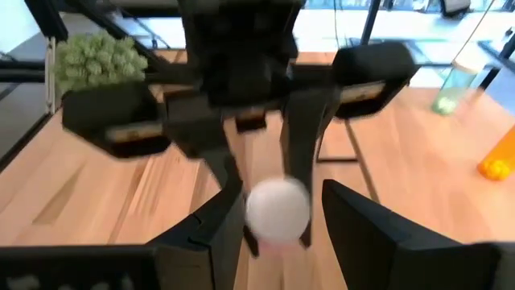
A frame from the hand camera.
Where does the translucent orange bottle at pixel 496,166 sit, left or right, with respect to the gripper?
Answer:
Hmm, right.
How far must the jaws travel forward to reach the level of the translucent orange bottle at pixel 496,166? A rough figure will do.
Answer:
12 centimetres more.
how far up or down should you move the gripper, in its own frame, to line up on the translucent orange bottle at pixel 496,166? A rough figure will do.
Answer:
It's 4 centimetres down in the gripper's frame.
